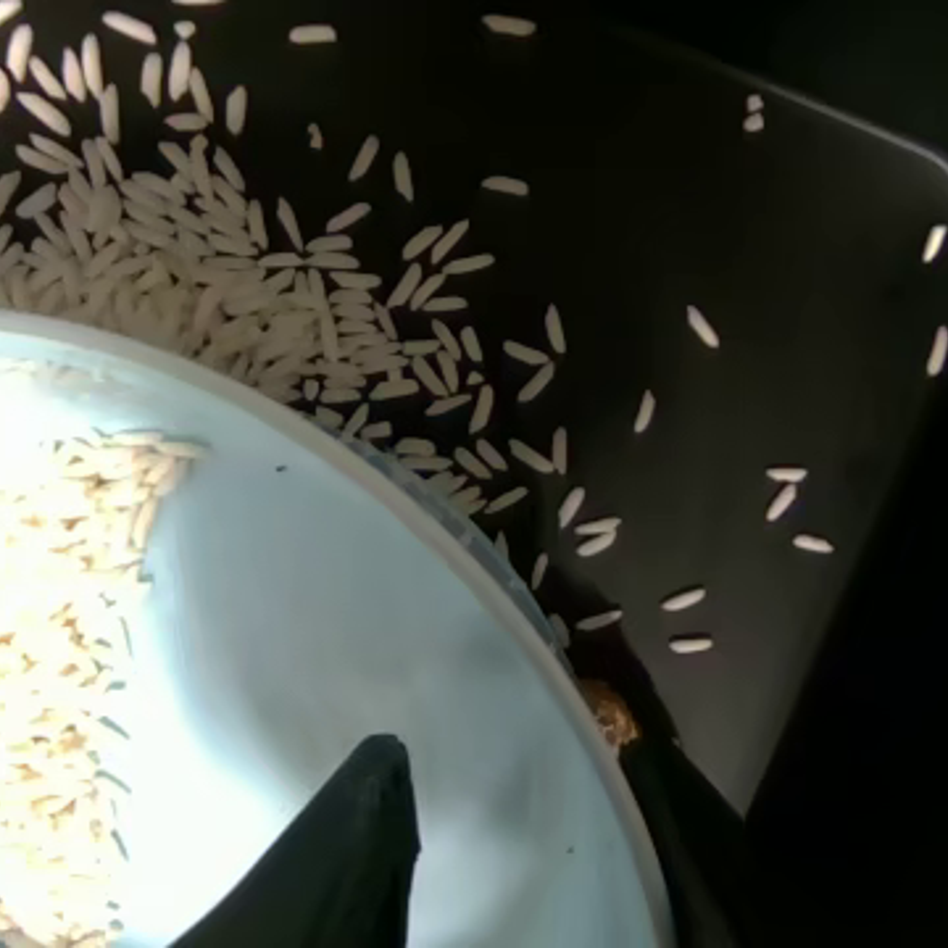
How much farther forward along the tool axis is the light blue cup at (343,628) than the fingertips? 2.2cm
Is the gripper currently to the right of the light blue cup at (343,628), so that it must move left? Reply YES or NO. YES
